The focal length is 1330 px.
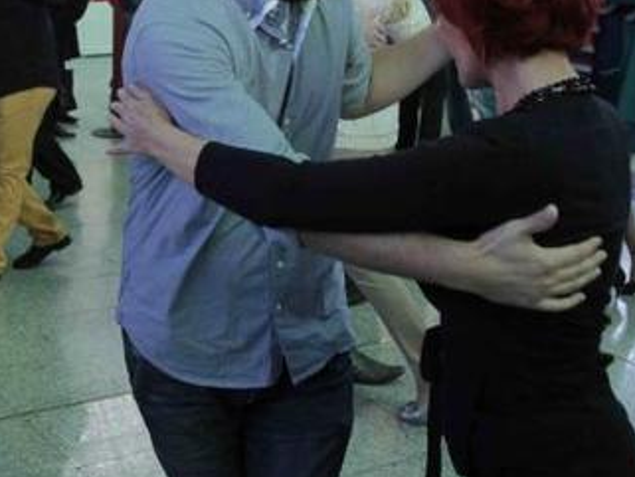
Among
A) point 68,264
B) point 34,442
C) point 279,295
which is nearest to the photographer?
point 279,295

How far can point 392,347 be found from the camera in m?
5.11

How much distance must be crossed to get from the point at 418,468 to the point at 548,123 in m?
2.38

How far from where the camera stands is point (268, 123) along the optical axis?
6.22 ft

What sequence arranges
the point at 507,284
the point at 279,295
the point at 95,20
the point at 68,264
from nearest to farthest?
the point at 507,284 < the point at 279,295 < the point at 68,264 < the point at 95,20

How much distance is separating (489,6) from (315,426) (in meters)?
0.85

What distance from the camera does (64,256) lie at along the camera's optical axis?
20.4ft

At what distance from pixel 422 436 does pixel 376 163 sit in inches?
104

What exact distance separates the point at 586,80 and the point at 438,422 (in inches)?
20.1

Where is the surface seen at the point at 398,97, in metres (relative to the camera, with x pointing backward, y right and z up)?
(-2.44, 0.15, 0.26)

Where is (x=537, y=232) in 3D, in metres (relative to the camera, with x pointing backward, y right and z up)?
(-1.62, 0.27, 0.01)

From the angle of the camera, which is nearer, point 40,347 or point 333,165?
point 333,165

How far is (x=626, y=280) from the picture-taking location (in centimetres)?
580

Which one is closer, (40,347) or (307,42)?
(307,42)

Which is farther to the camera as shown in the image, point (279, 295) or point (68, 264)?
point (68, 264)

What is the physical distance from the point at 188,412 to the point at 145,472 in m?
1.71

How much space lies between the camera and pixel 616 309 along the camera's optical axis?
546 centimetres

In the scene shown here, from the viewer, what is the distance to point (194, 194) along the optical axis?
2.11 meters

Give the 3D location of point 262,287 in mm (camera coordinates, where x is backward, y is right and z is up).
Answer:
(-2142, -88, -80)

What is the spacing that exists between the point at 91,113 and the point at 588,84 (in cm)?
887

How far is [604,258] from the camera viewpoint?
169 cm

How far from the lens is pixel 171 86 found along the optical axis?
1.94 meters

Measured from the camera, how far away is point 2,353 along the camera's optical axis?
489 cm
